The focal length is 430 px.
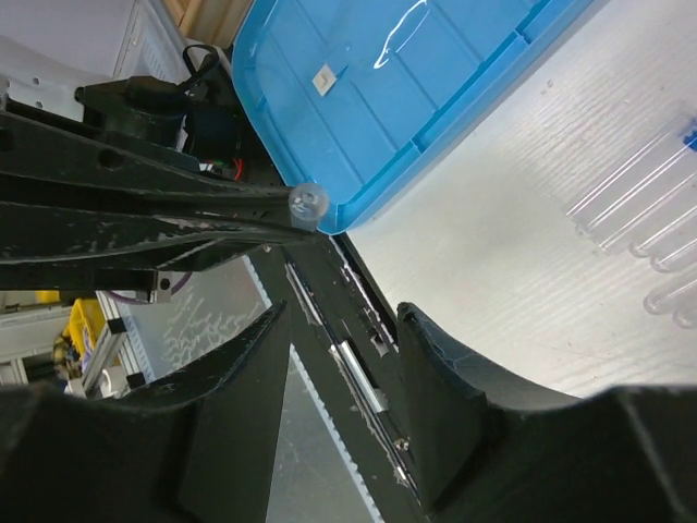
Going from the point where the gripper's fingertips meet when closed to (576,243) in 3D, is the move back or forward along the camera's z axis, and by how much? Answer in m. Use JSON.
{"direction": "forward", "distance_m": 0.104}

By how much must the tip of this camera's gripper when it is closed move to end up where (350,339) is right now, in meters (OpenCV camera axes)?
(0.003, 0.052, 0.235)

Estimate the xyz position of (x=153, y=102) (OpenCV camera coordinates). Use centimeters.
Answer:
(-16.4, -13.4, 35.5)

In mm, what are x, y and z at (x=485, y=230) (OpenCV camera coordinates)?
(94, -22, 292)

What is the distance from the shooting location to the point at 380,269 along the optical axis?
35.6cm

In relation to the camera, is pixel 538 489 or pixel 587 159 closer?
pixel 538 489

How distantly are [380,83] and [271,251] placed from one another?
0.656 ft

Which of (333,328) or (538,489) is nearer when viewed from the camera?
(538,489)

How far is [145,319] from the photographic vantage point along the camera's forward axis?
67.5cm

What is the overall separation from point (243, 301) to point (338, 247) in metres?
0.162

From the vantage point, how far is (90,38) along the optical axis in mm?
610

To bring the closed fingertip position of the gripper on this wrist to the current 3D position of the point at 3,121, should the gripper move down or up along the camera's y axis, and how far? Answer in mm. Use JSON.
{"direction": "up", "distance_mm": 64}

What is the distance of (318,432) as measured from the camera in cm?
42.5

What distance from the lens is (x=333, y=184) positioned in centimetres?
36.9

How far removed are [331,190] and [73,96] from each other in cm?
22.8

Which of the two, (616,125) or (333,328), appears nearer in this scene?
(616,125)

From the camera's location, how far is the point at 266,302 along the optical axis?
0.458 meters

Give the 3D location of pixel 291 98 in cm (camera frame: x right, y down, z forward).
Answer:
(-5.3, -15.2, 39.3)

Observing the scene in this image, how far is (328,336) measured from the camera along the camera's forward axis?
39.9cm

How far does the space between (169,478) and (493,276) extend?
267 mm

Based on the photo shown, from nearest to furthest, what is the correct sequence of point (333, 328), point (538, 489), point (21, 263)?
point (538, 489)
point (21, 263)
point (333, 328)

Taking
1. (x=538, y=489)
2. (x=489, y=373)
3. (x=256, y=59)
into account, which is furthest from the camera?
(x=256, y=59)

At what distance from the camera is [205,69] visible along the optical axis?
1.490 feet

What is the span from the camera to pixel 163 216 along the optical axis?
6.44 inches

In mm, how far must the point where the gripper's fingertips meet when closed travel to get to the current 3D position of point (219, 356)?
61

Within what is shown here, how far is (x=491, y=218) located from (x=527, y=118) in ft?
0.218

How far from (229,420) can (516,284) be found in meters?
0.248
